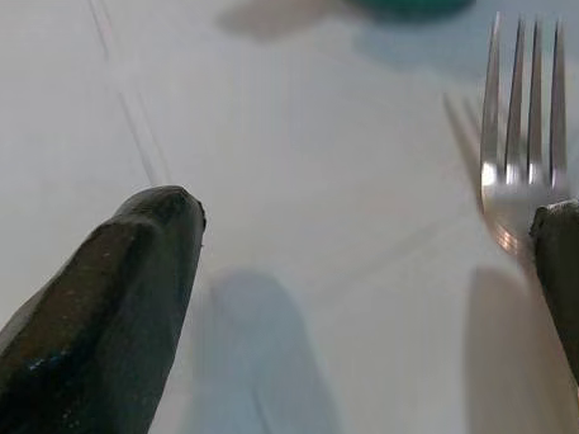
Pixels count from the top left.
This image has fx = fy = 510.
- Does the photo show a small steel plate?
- no
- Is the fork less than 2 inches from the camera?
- no
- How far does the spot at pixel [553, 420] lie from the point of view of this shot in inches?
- 3.7 inches
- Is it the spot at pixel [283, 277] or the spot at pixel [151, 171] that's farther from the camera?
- the spot at pixel [151, 171]
